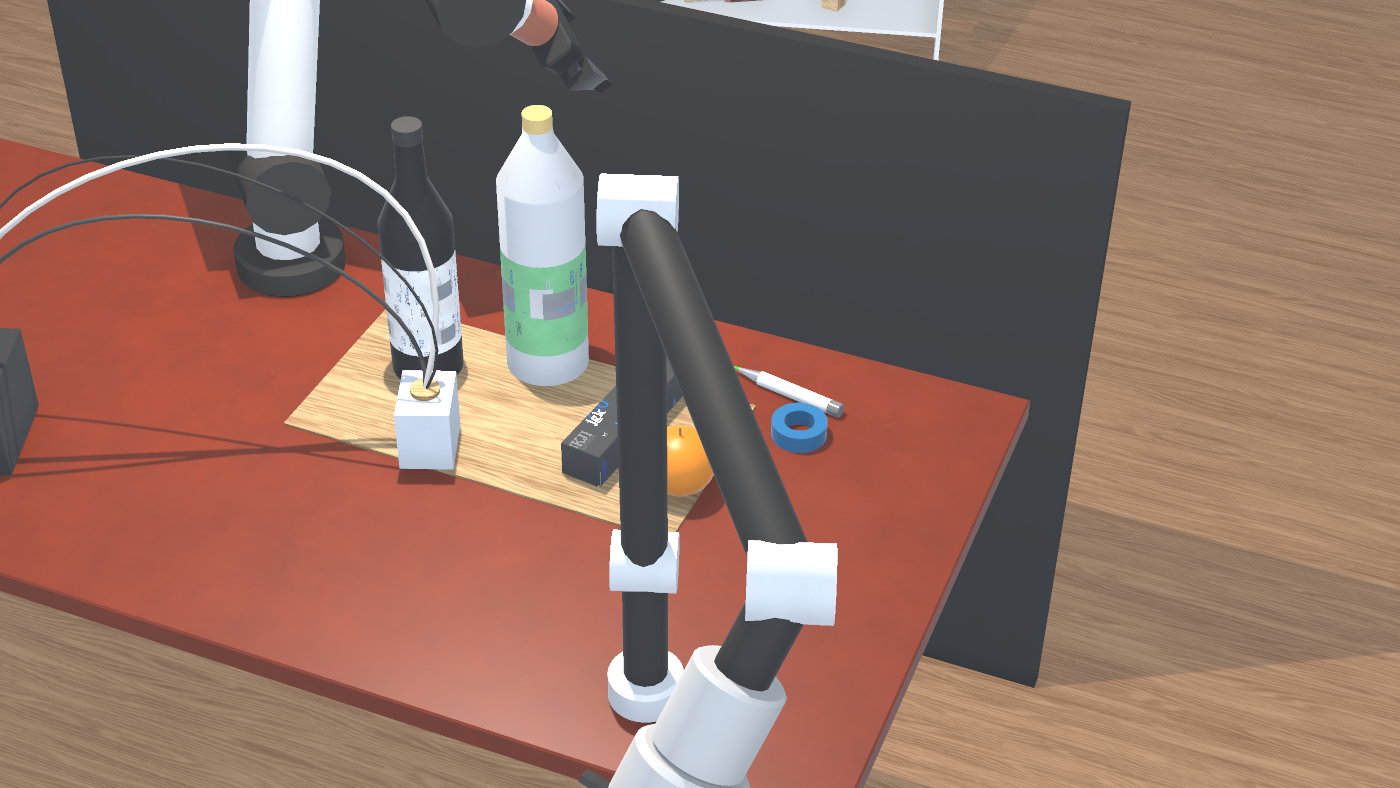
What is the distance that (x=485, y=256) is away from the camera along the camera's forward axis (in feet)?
9.253

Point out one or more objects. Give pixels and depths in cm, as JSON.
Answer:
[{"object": "marker", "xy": [793, 391], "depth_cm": 223.8}]

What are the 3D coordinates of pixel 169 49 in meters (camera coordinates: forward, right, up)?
(2.815, -0.701, 0.455)

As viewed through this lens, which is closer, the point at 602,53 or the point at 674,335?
the point at 674,335

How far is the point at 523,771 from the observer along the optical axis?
2.788m

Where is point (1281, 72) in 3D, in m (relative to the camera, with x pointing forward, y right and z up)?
(4.171, 1.139, 0.630)

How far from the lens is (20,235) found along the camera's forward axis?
246.3 centimetres

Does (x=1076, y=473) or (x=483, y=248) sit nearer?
(x=483, y=248)

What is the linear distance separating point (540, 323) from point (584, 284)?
2.42 inches

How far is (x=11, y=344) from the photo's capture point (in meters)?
2.134

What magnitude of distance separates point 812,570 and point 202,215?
1.377m

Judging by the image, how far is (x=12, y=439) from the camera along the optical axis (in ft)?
7.014

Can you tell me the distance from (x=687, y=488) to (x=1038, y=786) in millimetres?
922

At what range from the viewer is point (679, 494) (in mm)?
2102

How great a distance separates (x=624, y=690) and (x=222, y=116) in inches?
50.88

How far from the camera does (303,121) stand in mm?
2276

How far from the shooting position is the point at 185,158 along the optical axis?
2926 mm

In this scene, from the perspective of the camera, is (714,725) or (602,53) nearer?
(714,725)
